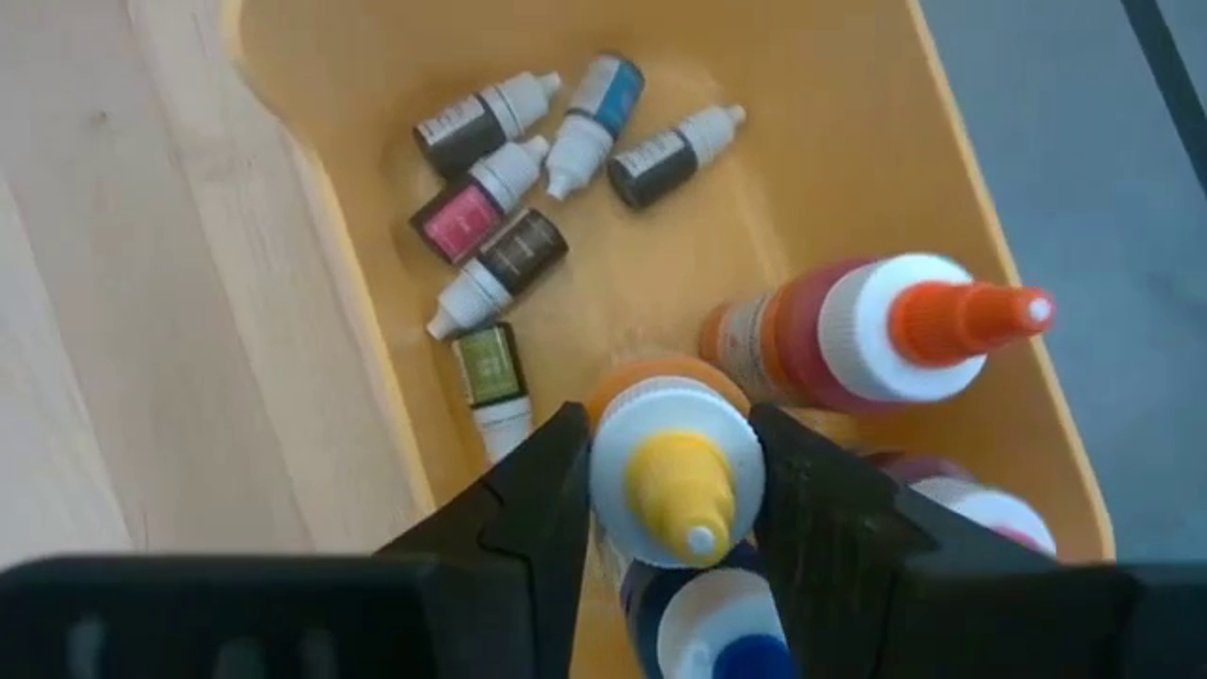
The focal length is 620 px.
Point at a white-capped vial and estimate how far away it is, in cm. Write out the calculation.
Pixel: (661, 163)
Edges: (669, 131), (692, 174)
Span in pixels = √((692 − 669)² + (174 − 131)²) = 49 px
Physical span ≈ 1.5 cm
Depth = focal length × physical span / span in pixels = 620 × 1.5 / 49 = 19.0 cm
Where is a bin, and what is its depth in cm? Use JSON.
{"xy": [843, 180], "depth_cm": 17.2}
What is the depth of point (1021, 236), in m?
0.265
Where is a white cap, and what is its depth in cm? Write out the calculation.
Pixel: (504, 417)
Edges: (484, 436), (531, 421)
Span in pixels = √((531 − 484)² + (436 − 421)²) = 49 px
Physical span ≈ 1.4 cm
Depth = focal length × physical span / span in pixels = 620 × 1.4 / 49 = 17.7 cm
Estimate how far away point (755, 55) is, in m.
0.188
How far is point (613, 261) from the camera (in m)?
0.202
